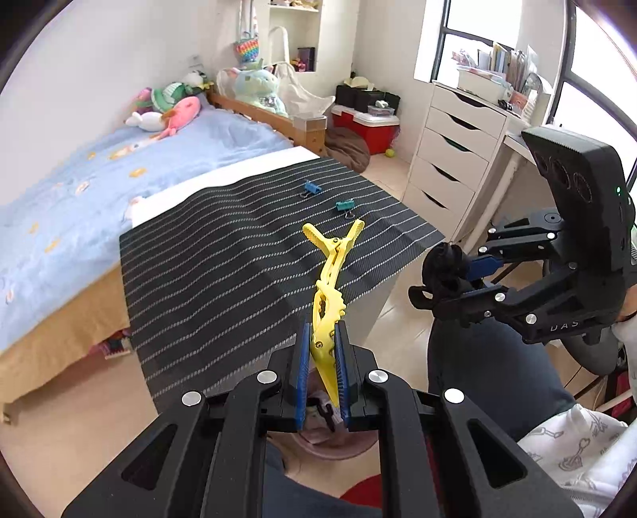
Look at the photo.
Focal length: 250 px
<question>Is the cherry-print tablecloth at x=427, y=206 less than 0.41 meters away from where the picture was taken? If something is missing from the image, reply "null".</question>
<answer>null</answer>
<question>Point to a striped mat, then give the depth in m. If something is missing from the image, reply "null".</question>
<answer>x=223, y=271, 0.268 meters</answer>
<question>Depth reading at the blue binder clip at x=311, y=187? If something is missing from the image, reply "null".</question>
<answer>0.381 meters.</answer>
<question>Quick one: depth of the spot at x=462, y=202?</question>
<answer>0.890 meters.</answer>
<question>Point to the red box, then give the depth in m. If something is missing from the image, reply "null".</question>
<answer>x=370, y=128, 1.395 meters</answer>
